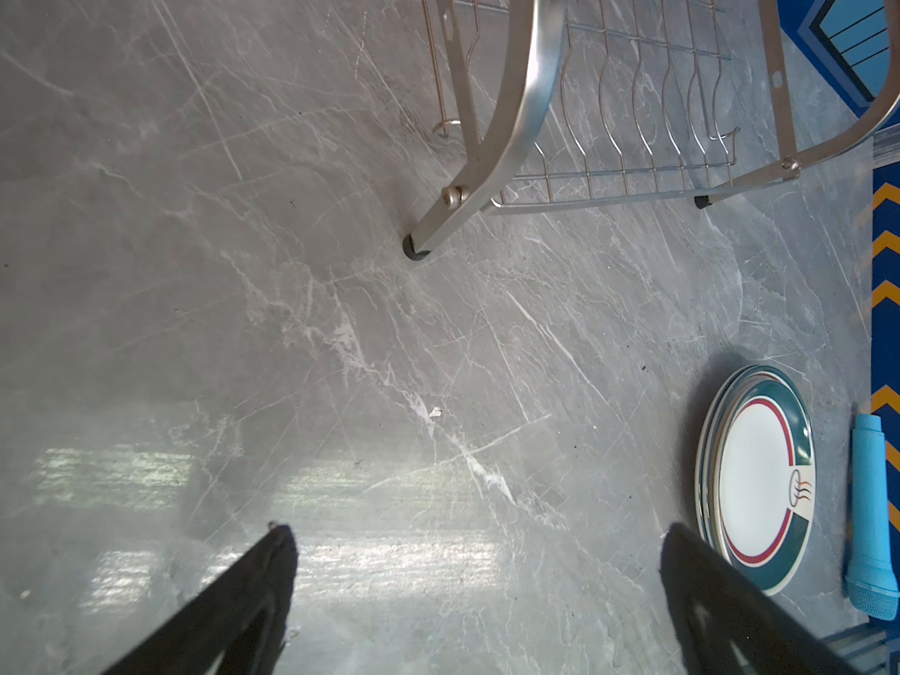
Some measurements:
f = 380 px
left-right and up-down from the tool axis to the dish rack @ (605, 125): 4.3 in to the right, 3.5 in up.
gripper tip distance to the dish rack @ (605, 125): 12.9 in.
